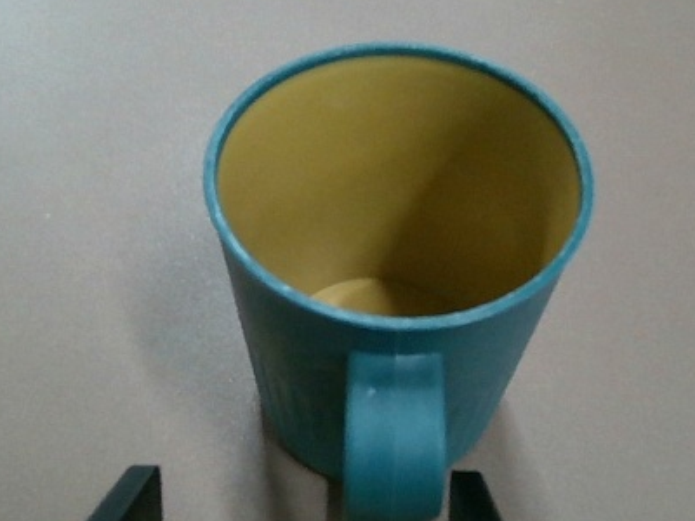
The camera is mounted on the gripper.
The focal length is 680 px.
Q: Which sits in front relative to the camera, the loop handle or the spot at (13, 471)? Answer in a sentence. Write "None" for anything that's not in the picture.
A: Between the loop handle and the spot at (13, 471), the one that comes first in depth is the loop handle.
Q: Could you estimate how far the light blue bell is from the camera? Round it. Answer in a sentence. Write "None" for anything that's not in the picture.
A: None
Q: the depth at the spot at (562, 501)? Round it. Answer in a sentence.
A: The depth of the spot at (562, 501) is 0.20 m.
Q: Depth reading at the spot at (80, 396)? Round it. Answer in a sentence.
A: The estimated depth of the spot at (80, 396) from the camera is 0.21 m.
